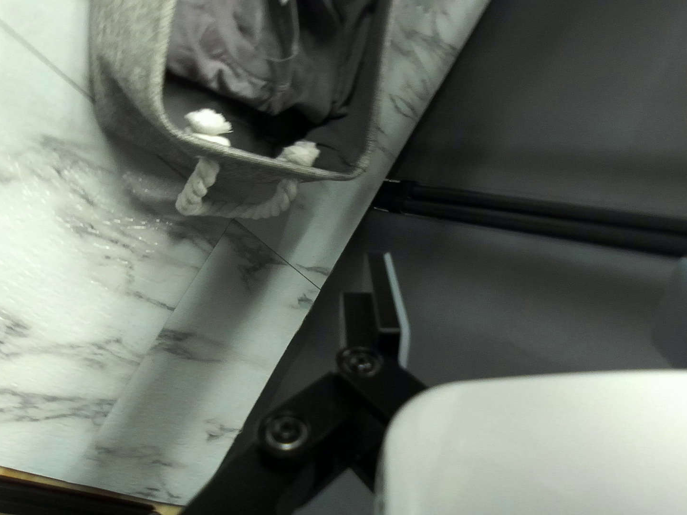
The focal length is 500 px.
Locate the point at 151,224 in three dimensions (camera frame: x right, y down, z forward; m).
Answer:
(-0.168, -0.029, 0.432)

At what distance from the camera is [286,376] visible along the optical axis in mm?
579

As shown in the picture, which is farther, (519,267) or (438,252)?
(438,252)

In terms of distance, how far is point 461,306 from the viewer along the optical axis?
0.53 m

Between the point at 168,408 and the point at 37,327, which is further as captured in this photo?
the point at 168,408

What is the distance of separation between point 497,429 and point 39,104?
394 mm

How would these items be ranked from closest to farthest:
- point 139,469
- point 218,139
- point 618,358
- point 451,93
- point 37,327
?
point 218,139, point 37,327, point 618,358, point 139,469, point 451,93

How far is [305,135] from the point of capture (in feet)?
1.57

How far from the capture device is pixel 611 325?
44.8 cm

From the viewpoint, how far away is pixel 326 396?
0.340ft

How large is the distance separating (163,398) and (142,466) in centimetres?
6.8

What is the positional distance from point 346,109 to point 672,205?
30.8 cm

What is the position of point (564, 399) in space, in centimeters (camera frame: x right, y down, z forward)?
(3.3, 2.2, 7.8)

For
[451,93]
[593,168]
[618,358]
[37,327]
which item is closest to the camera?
[37,327]

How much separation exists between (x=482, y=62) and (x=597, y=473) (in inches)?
27.02

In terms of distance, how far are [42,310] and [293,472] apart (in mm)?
369

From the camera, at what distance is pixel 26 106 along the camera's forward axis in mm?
346

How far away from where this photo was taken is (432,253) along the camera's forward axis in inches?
22.66

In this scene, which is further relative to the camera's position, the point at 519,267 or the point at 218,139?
the point at 519,267

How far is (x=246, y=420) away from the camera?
0.56 m

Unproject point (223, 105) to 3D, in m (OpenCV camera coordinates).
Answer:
(-0.109, -0.137, 0.449)

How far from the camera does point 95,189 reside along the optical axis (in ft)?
1.28

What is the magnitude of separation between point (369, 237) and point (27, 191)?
14.75 inches
